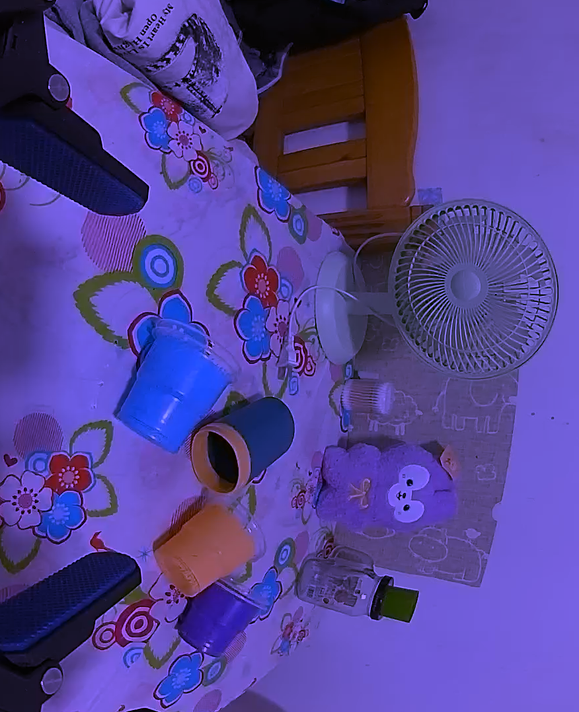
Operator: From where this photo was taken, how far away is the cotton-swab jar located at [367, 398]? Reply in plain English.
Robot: The depth is 65.7 cm.
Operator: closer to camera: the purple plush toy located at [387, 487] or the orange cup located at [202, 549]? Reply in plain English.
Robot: The orange cup sits closer.
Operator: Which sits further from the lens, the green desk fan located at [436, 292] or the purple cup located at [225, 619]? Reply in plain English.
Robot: The green desk fan is farther.
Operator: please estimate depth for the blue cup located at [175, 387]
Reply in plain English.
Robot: Around 27.4 cm.
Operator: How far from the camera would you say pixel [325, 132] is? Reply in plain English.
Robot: Roughly 78.1 cm from the viewpoint.
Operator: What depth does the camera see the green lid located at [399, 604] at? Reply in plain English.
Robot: Depth: 50.1 cm.
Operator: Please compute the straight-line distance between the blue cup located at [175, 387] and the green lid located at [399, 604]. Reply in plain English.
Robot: My estimate is 47.6 cm.
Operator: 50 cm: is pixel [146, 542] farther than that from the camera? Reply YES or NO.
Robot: NO
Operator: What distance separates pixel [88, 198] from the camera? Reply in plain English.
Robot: Somewhere near 9.6 cm.
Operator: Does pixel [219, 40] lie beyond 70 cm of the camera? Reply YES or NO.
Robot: NO
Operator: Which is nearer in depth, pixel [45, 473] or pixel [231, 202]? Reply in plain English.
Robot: It looks like pixel [45, 473] is nearer.
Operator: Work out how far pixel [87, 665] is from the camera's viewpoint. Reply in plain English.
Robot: It's 24.0 cm away.
